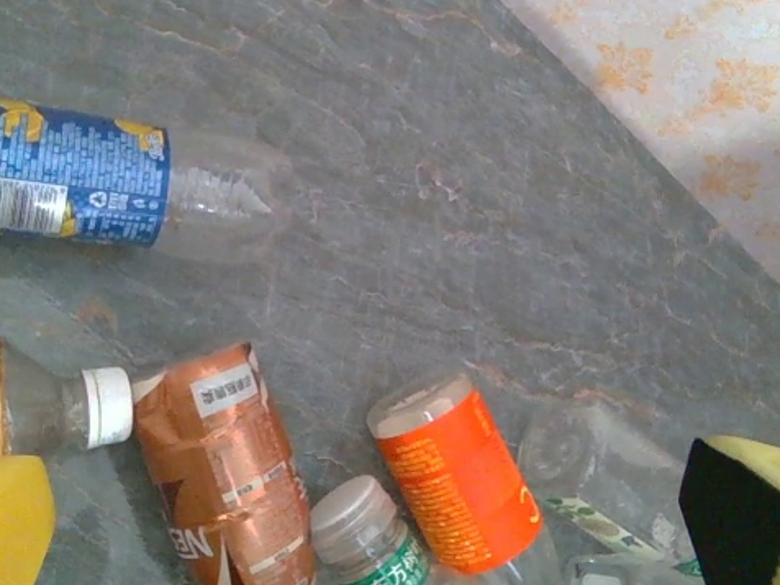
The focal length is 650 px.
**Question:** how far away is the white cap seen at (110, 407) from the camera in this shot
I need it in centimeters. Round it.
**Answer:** 25 centimeters

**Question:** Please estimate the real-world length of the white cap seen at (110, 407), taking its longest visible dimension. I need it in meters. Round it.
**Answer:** 0.03 meters

